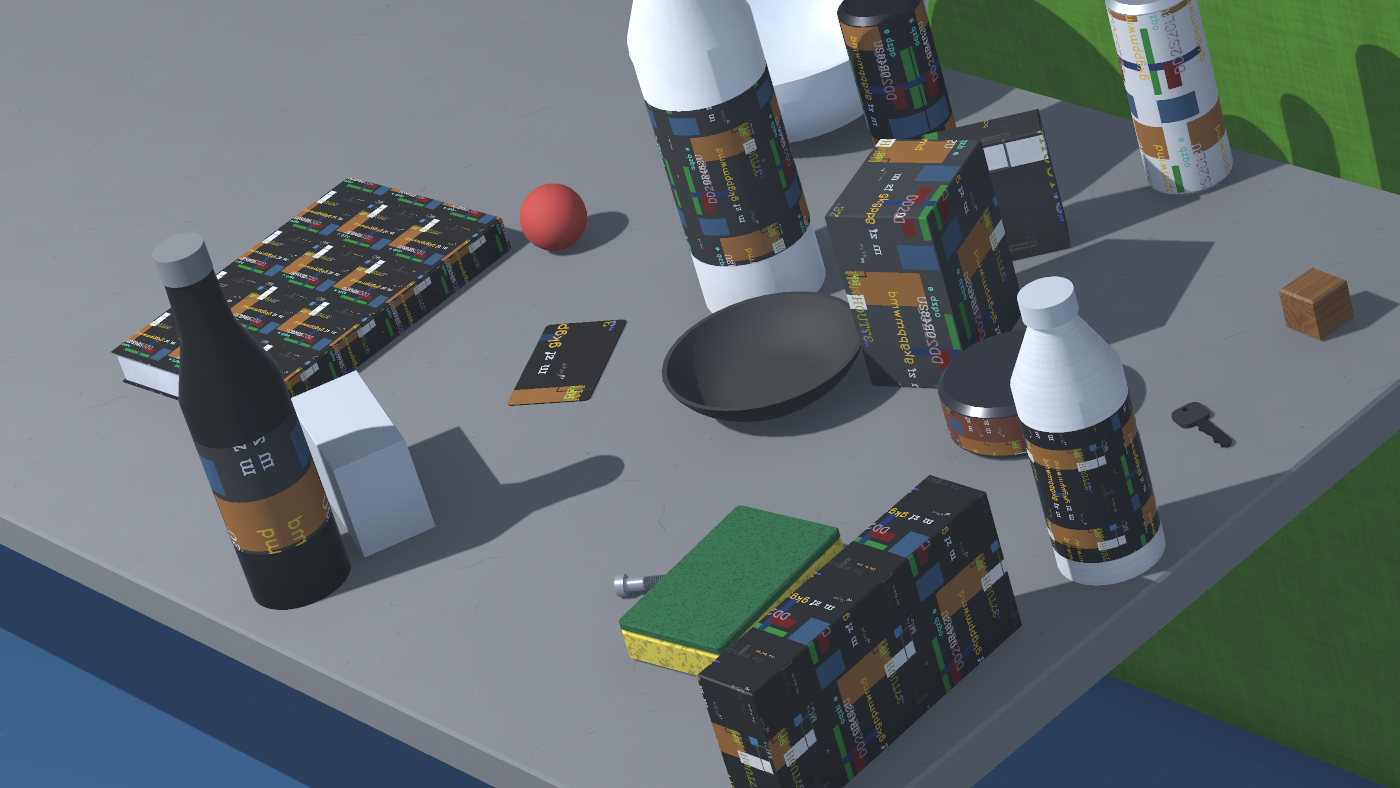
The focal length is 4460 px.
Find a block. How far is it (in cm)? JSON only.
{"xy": [363, 464], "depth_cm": 256.5}
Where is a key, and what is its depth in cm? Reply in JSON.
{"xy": [1200, 419], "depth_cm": 248.7}
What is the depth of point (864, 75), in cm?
272.4
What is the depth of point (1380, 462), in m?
2.95
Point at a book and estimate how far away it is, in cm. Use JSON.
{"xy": [335, 284], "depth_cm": 282.3}
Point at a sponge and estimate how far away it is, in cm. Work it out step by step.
Pixel: (725, 587)
Opposite edges: (637, 659), (799, 519)
Size in the image = √((799 - 637)² + (659 - 519)²) = 214 px
Actual size ≈ 12.1 cm
Depth = focal length × actual size / size in the image = 4460 × 12.1 / 214 = 252.2 cm
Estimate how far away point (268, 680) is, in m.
3.62
